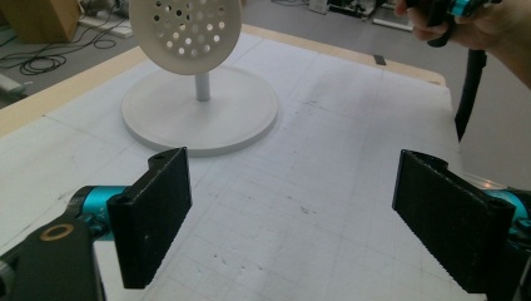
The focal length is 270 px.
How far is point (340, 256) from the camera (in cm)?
24.0
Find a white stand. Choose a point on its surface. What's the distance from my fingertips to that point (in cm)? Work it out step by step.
Where the fingertips would meet: pixel (288, 168), depth ≈ 11.4 cm
White stand: pixel (216, 126), depth ≈ 33.8 cm
Forward = object depth - fingertip depth = 33.8 - 11.4 = 22.4 cm
Right of the fingertips ≈ -7.1 cm
Down from the fingertips ≈ -3.8 cm
Distance = sqrt(forward^2 + right^2 + down^2) = sqrt(22.4^2 + (-7.1)^2 + (-3.8)^2) = 23.8 cm
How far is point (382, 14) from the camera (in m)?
2.94
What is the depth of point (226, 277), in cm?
21.8
